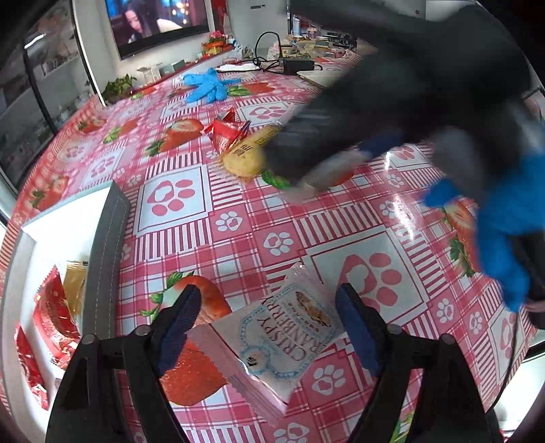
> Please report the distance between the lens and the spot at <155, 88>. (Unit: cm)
~40.7 cm
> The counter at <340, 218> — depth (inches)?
~5.9 in
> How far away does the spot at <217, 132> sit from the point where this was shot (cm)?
~18.4 cm
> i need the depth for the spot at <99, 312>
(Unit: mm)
~95 mm
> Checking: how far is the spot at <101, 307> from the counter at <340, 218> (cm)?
~18.1 cm
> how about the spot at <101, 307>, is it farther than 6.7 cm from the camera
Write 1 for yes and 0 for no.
1
